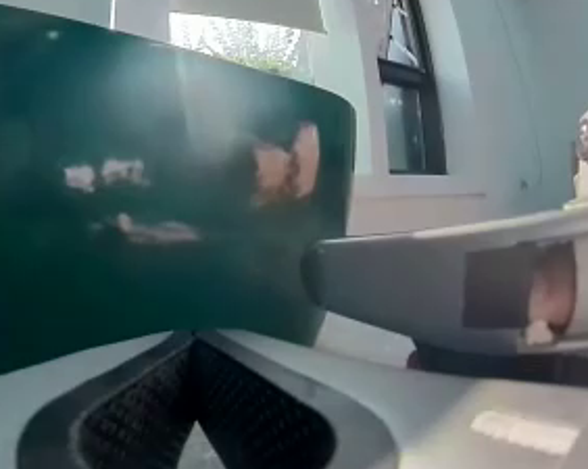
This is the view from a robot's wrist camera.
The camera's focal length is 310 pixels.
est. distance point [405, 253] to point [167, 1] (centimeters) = 144
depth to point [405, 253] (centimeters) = 9
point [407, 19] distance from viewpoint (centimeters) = 186
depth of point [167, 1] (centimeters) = 102
